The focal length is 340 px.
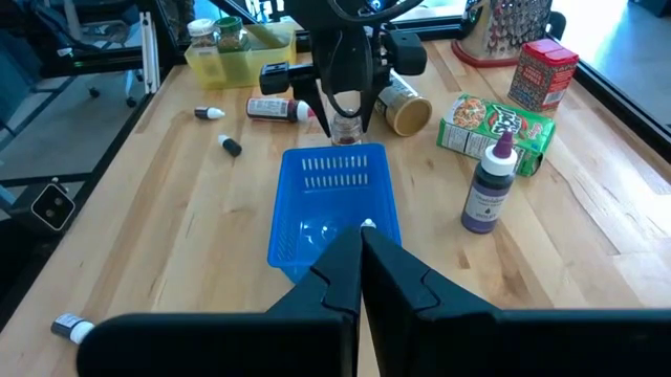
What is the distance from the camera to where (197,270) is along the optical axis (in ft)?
1.147

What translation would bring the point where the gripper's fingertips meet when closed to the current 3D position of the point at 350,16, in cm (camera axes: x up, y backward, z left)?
(16.0, -17.3, -0.4)

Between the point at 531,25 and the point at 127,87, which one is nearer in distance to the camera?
the point at 531,25

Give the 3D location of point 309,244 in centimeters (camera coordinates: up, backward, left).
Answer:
(-6.2, -36.1, 2.5)

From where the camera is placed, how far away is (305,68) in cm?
37.7

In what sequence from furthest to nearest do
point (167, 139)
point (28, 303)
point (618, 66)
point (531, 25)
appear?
point (618, 66) > point (531, 25) > point (167, 139) > point (28, 303)

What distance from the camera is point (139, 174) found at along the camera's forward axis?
1.527 feet

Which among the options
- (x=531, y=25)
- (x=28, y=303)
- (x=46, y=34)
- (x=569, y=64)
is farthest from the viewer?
(x=46, y=34)

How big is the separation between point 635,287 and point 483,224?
5.33 inches

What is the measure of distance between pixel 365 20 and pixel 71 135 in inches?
98.44

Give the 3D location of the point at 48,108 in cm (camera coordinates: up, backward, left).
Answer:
(55.4, -239.9, 202.7)

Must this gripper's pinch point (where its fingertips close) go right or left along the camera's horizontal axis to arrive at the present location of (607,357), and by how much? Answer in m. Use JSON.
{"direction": "right", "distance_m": 0.019}

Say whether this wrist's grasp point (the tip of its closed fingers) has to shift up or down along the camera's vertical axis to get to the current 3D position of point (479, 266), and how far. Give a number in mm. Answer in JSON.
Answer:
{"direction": "down", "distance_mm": 59}

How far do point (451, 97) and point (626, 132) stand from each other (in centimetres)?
23.2

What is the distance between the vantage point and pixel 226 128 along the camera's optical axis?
1.731 ft

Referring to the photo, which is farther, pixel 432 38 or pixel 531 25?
pixel 432 38

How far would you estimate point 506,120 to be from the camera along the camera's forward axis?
419mm

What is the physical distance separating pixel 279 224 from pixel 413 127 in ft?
0.818

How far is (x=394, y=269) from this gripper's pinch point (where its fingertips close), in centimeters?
3.4

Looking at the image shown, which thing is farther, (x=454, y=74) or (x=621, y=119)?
(x=454, y=74)

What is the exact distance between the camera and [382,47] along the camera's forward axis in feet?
1.257

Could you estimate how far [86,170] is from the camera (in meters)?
1.863

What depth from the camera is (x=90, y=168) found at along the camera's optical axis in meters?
1.868

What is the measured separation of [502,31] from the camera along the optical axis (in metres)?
0.572

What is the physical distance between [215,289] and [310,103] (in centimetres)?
22.3

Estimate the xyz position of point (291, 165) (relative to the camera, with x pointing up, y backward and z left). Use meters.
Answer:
(0.023, -0.390, 0.047)

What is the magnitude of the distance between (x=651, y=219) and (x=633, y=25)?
3283 millimetres
